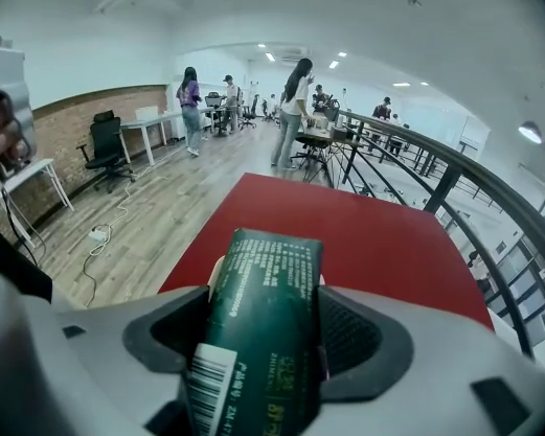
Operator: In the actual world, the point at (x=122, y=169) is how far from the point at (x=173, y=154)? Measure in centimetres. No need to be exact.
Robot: 111
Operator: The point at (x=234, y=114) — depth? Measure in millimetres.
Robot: 4193
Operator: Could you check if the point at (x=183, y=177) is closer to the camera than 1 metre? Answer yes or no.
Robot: No.
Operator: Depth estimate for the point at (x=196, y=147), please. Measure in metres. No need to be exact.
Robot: 2.88
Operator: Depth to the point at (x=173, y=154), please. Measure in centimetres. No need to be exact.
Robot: 289
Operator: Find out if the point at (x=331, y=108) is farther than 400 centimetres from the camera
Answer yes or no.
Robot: No.
